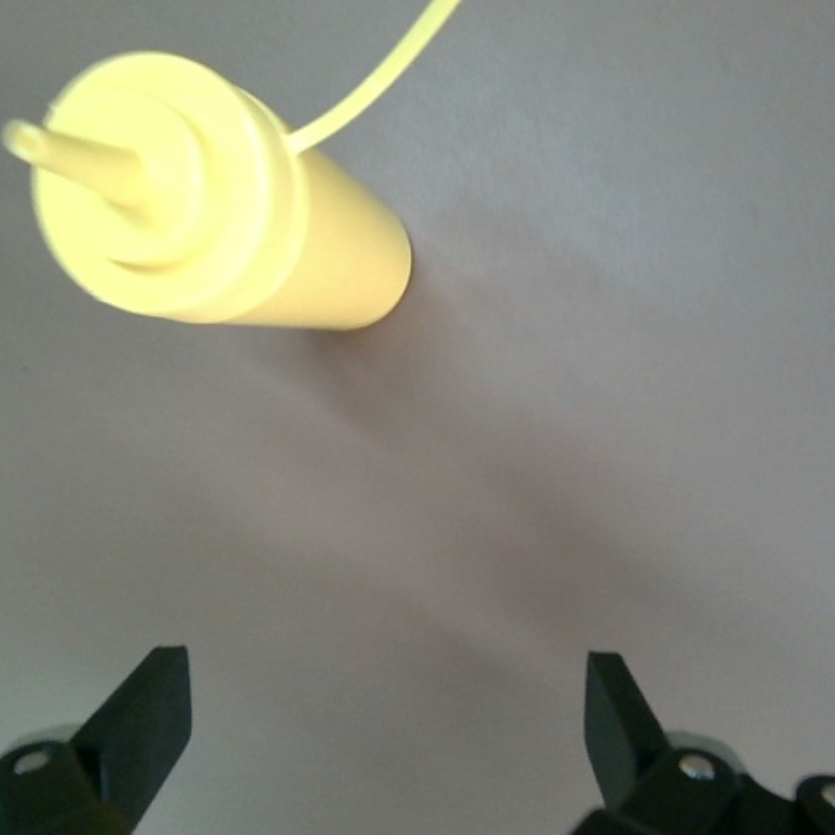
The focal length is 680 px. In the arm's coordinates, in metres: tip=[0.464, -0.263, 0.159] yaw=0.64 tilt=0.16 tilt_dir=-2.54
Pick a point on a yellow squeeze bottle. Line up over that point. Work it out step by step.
Yellow squeeze bottle: at (188, 209)
Going straight down, the gripper lands at: (467, 507)
Gap right in the image ~ -0.042 m
Gap up in the image ~ 0.109 m
Image right, in the arm's axes = (cos(yaw), sin(yaw)) = (cos(0.64), sin(0.64)) = (0.802, 0.597)
Image up, in the arm's axes = (-sin(yaw), cos(yaw)) = (-0.597, 0.802)
Move = gap right * image right + gap up * image up = -0.042 * (0.802, 0.597) + 0.109 * (-0.597, 0.802) = (-0.099, 0.062) m
New position = tip + move = (0.464, -0.263) + (-0.099, 0.062) = (0.365, -0.201) m
Distance to move = sqrt((-0.099)**2 + 0.062**2) = 0.117 m
Already lined up (within 0.02 m)? 0.117 >= 0.02, so no
